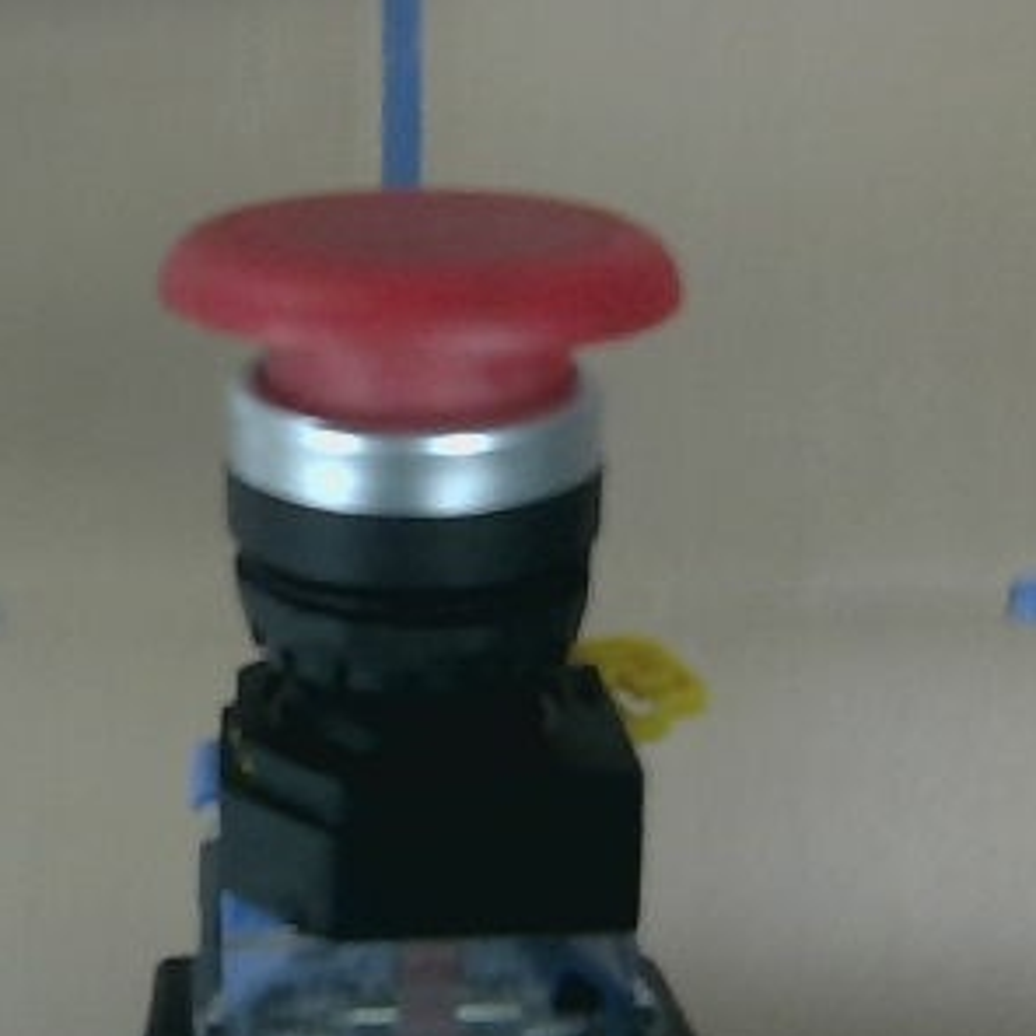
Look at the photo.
What is the longest dimension of the red cap?
A: 0.9 inches B: 1.5 inches C: 2.5 inches
Answer: B
For this image, determine the depth of the red cap.
A: 2.3 inches B: 9.1 inches C: 4.6 inches
Answer: C
